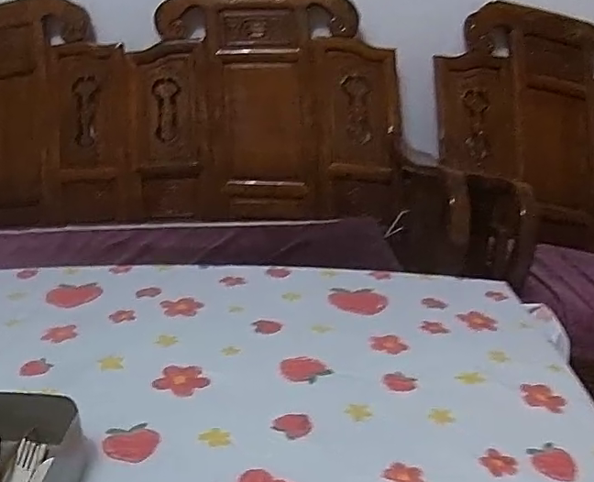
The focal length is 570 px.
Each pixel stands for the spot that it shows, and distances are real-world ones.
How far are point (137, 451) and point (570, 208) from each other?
1409mm

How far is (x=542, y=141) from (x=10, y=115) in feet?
4.769

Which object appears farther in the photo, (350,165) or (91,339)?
(350,165)

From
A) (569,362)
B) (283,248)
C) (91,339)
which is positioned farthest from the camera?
(283,248)

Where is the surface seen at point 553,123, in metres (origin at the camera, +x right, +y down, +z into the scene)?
(0.722, -0.364, 1.446)

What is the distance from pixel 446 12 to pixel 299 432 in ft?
4.363

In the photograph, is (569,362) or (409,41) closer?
(569,362)

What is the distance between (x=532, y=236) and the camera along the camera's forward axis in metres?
0.905

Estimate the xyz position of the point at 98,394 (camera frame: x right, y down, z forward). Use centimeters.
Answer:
(-19.1, 14.6, 50.5)

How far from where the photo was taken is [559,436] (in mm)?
490

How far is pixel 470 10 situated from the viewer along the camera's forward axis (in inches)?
56.47

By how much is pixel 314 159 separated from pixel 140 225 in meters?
0.475

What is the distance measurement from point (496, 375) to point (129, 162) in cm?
113.1

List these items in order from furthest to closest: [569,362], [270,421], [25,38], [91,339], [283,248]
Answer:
1. [25,38]
2. [283,248]
3. [569,362]
4. [91,339]
5. [270,421]

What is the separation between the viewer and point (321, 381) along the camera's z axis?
55.2 centimetres

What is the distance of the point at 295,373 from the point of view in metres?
0.563

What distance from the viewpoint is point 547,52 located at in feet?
4.653

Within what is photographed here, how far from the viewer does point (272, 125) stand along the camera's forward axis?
1.448 m

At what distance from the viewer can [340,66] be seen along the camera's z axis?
4.726ft

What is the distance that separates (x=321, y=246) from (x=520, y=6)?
91.7cm

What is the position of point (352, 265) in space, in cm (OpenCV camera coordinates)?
(11.5, 4.7, 117.7)

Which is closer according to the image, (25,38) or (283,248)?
(283,248)

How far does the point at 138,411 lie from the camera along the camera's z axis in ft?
1.587
